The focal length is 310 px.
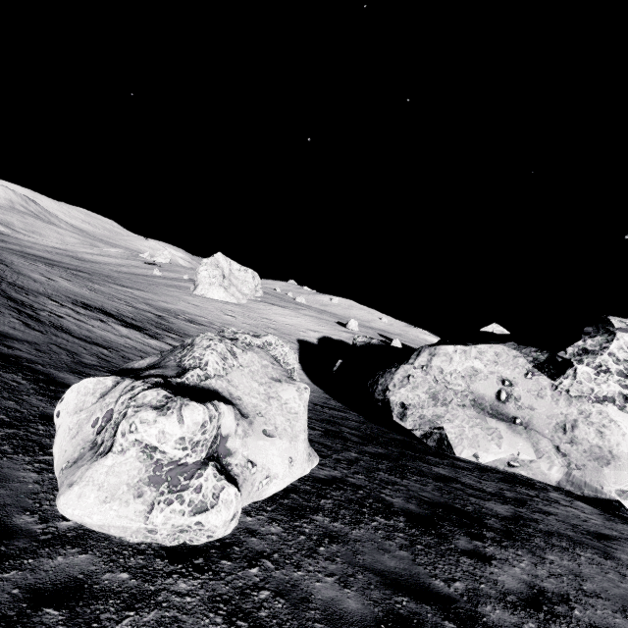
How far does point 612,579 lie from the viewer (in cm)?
706

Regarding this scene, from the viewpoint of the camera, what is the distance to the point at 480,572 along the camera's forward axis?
18.8 feet

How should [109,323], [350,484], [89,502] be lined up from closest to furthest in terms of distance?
[89,502] → [350,484] → [109,323]

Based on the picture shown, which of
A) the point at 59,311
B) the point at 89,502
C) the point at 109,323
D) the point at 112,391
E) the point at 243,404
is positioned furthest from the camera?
the point at 109,323

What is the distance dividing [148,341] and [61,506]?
16739mm

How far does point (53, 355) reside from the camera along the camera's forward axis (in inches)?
390

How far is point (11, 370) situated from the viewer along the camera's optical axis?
752cm

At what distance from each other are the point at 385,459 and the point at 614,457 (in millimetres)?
7343

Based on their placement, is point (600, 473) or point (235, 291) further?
point (235, 291)

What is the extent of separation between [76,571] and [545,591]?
7.59 meters

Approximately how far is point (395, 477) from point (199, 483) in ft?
24.0

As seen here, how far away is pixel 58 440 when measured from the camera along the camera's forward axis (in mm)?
4586

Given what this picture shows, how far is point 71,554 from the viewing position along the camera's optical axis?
132 inches

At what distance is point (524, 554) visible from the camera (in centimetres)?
692

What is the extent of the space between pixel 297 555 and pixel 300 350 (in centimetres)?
3023

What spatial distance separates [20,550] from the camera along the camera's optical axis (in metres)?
3.20

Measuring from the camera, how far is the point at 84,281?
100 ft

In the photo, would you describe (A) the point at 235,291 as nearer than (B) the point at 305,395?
No

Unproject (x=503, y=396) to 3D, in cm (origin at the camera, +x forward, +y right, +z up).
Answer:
(1294, 782, -342)

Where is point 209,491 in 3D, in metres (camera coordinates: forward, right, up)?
(3.82, -1.27, -2.16)

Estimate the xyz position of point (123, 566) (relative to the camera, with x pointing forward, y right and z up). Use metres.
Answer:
(3.44, -2.09, -2.77)

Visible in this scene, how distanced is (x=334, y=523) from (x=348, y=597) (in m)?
1.66
